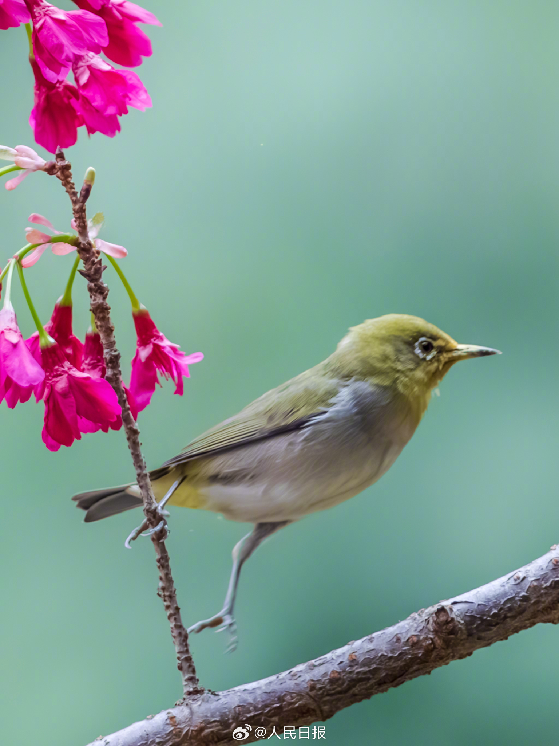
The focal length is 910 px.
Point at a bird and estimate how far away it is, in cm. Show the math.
Location: (305, 439)
Edges: (84, 519), (454, 340)
Size in the image = √((454 − 84)² + (519 − 340)²) = 411 px
True size ≈ 10.1 cm
Distance = focal length × true size / size in the image = 910 × 10.1 / 411 = 22.4 cm
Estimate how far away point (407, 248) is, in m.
0.269
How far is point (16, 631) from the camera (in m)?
0.264
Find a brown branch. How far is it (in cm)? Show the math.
Location: (130, 424)
Edges: (59, 148), (197, 692)
Size in the image = √((197 − 59)² + (692 − 148)²) = 561 px
True size ≈ 11.8 cm
Distance = focal length × true size / size in the image = 910 × 11.8 / 561 = 19.1 cm
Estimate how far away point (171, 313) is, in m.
0.271
